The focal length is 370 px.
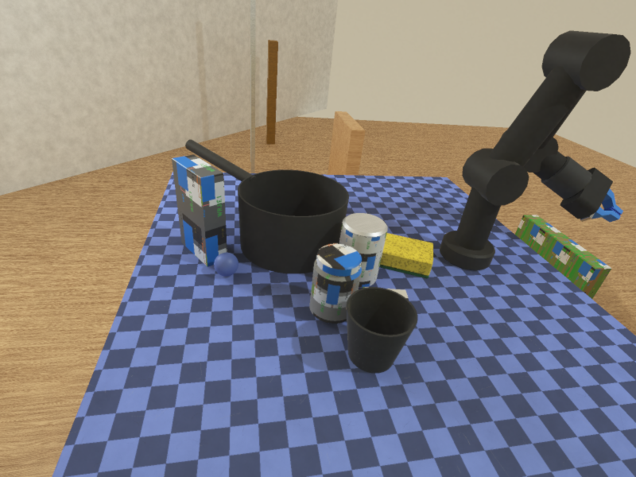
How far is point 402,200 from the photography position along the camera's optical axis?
37.28 inches

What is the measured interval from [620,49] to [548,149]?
0.218 meters

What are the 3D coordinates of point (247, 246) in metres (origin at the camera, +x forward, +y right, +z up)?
(0.650, -0.125, -0.015)

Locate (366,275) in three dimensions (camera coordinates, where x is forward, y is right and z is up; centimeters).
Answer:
(60.7, 8.1, -6.1)

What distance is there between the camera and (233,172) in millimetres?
710

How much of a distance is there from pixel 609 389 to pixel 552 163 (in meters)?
0.430

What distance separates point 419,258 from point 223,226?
13.67 inches

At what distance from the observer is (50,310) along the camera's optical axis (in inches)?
63.37

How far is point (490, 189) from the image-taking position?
0.616 meters

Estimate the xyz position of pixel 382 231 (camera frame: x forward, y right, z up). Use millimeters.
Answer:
(577, 102, 11)

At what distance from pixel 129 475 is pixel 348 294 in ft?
1.034

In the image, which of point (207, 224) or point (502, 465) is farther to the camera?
point (207, 224)

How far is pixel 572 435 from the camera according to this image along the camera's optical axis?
430mm

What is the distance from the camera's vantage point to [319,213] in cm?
77.5

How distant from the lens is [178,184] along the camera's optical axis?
61.5 centimetres

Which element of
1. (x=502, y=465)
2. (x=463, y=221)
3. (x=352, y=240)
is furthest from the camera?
(x=463, y=221)

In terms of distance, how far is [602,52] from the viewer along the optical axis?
1.708 ft

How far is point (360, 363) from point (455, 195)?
0.682m

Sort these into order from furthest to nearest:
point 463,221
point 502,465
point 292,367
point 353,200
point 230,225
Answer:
point 353,200 → point 230,225 → point 463,221 → point 292,367 → point 502,465

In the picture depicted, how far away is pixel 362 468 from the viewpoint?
1.233 ft

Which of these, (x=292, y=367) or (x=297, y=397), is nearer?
(x=297, y=397)

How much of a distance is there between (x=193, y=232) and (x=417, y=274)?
40.5 cm

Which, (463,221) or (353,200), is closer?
(463,221)
